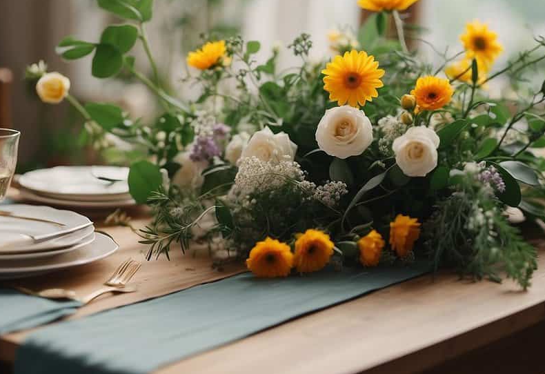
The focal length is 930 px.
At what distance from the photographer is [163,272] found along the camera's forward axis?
1263 mm

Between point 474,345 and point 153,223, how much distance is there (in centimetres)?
52

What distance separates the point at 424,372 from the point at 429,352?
3.2 inches

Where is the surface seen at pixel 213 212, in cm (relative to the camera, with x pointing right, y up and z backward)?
(-9, -4, -149)

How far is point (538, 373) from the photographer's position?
1.28 m

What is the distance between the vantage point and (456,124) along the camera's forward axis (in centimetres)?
131

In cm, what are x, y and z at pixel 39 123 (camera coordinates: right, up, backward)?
(-95, 26, -379)

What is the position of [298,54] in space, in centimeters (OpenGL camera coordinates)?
(4, 21, -147)

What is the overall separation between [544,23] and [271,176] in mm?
2143

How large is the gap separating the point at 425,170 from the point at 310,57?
0.41m

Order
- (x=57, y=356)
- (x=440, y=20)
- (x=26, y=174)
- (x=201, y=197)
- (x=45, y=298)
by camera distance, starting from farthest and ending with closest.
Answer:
(x=440, y=20)
(x=26, y=174)
(x=201, y=197)
(x=45, y=298)
(x=57, y=356)

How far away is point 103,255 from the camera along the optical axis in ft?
4.09

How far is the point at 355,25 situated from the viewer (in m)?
3.25

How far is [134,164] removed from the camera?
1.42m

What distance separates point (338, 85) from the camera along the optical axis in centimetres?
129

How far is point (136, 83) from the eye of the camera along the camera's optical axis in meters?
3.46

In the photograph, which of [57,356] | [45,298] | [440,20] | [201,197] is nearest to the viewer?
[57,356]

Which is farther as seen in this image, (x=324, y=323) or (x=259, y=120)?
(x=259, y=120)

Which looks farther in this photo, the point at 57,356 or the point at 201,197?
the point at 201,197

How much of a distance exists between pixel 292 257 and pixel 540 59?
0.48 metres

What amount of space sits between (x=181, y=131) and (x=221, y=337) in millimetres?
637

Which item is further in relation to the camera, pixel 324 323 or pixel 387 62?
pixel 387 62

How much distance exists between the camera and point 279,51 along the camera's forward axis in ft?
5.45
